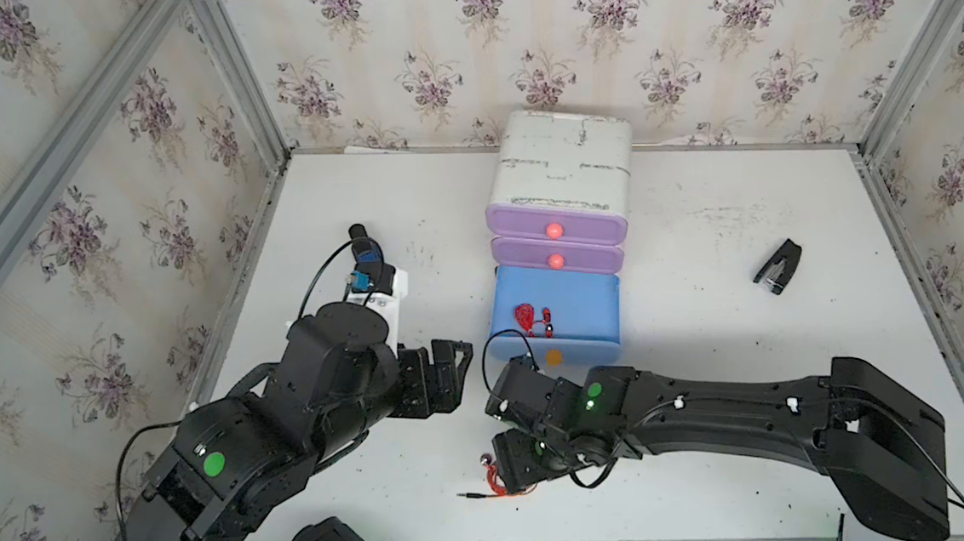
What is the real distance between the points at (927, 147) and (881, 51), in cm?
19.2
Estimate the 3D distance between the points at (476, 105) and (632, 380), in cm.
73.9
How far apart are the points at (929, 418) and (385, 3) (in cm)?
94.3
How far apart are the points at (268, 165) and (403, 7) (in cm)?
45.6
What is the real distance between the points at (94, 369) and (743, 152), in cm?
111.0
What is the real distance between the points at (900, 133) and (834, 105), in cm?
13.9
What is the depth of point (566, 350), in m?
0.916
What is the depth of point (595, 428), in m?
0.569
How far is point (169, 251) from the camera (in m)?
0.930
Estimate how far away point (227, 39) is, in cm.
103.8
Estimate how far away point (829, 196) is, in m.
1.187
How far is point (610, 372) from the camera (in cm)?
60.5
